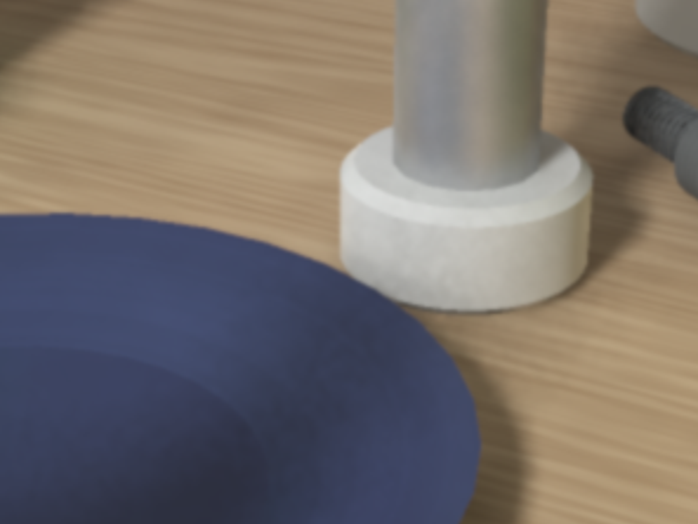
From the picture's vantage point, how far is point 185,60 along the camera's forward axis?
78.5cm

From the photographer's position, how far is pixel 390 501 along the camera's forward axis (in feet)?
1.592

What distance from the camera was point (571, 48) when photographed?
0.796 metres

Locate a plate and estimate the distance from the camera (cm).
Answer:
(64, 473), 51.5 cm

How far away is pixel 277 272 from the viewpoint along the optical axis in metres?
0.584

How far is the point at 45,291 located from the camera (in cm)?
59.0

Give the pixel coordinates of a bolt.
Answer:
(689, 142)

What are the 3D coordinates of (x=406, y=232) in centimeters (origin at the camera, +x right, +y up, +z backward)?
(1.7, 0.9, -58.9)

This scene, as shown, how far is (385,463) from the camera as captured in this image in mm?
502

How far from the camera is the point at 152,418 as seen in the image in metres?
0.539

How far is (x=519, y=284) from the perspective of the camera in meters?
0.594
